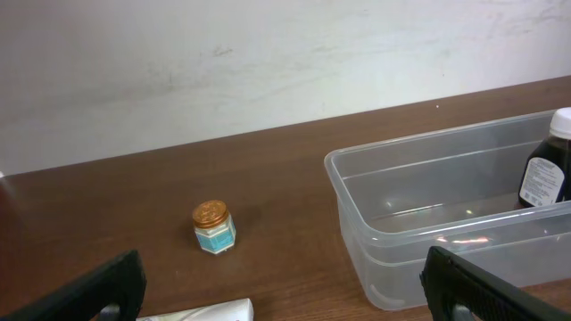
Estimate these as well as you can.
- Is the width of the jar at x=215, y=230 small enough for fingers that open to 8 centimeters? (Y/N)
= Y
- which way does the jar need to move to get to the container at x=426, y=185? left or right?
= right
